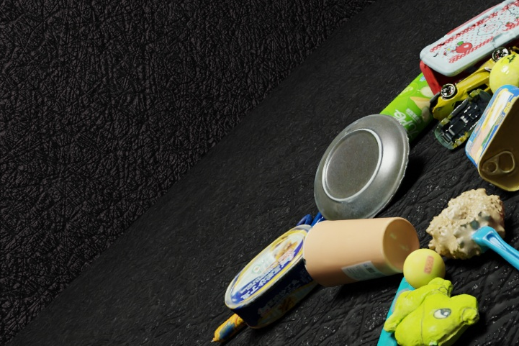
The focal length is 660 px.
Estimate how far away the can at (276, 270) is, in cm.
84.6
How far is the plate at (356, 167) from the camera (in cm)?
94.7
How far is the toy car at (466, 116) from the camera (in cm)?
89.5
